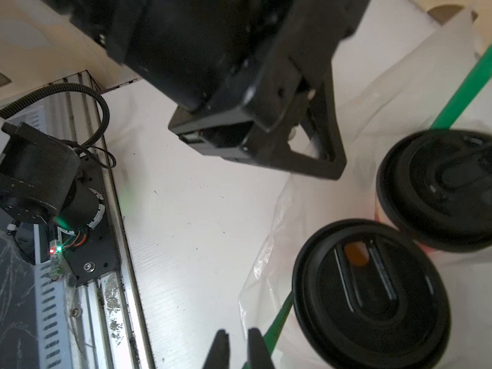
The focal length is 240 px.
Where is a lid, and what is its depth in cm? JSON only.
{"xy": [370, 298], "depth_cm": 13.8}
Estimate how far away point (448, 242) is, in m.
0.157
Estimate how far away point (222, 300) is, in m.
0.312
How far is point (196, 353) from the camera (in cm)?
29.2
